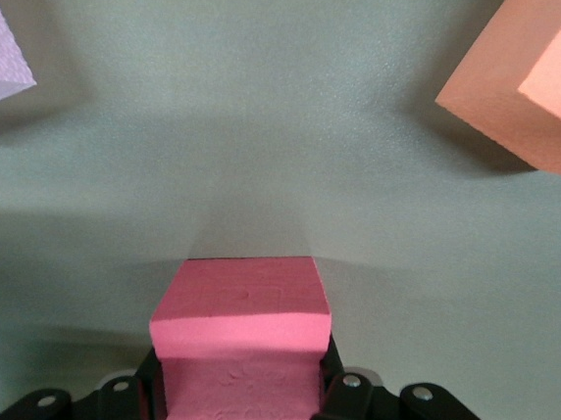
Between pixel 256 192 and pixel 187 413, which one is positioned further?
pixel 256 192

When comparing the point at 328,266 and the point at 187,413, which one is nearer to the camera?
the point at 187,413

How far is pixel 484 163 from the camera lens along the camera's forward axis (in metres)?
0.171

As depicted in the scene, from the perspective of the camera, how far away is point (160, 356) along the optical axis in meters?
0.128

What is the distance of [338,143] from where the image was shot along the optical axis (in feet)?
0.556

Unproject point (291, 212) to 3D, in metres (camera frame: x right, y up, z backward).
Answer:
(0.005, -0.001, -0.177)

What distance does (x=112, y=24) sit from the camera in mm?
157

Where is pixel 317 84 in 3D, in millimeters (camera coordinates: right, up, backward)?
(16, 54, -163)

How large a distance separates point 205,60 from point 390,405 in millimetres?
146

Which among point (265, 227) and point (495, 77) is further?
point (265, 227)

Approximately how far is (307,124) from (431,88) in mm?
55

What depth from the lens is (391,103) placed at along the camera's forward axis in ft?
0.540

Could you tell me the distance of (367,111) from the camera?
0.543 feet

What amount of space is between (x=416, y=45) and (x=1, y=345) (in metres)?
0.249

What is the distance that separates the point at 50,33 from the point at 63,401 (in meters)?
0.145

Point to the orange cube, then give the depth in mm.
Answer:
(518,79), 108 mm

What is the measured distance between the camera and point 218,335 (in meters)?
0.121

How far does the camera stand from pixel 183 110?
16.6 cm
